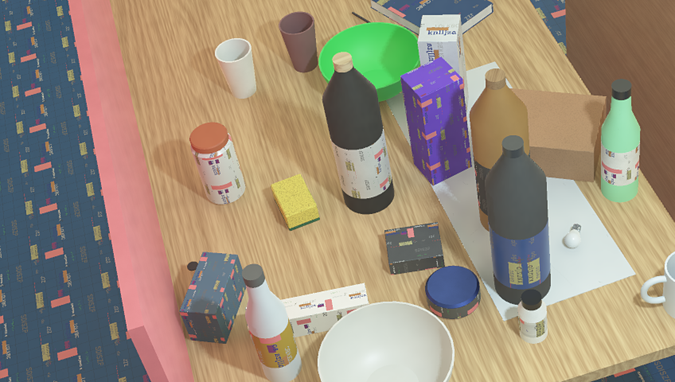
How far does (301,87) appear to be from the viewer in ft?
7.572

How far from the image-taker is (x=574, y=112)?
204.2 centimetres

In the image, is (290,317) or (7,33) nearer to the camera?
(290,317)

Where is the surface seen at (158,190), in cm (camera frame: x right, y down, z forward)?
(-32.3, -0.1, 217.4)

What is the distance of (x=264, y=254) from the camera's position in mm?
2030

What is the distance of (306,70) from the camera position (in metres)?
2.331

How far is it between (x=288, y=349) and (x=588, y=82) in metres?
1.516

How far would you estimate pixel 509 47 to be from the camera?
229.4 centimetres

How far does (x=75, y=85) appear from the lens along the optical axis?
3.587m

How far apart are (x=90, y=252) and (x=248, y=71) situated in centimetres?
103.6

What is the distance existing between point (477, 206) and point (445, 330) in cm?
32.7

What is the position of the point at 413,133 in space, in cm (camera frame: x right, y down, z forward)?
(12.8, -9.7, 204.2)

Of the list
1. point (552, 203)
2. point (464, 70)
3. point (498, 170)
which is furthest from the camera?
point (464, 70)

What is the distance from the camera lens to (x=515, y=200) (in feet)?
5.590

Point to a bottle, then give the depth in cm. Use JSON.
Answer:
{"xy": [518, 223], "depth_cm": 173.5}

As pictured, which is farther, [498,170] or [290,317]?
[290,317]

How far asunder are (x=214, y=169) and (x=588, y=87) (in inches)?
52.20

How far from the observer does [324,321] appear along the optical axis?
1.881m
